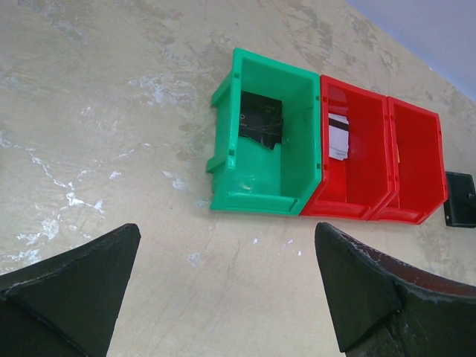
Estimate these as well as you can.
Suppose the silver card at pixel 338,137 is pushed on its right side, camera view. Does it slide toward the black card at pixel 260,120?
(A) yes
(B) no
Answer: A
If the photo were cut along a vertical line running between the black card at pixel 260,120 and the silver card at pixel 338,137, which piece would hold the black card at pixel 260,120, the left or right one?
(A) left
(B) right
Answer: A
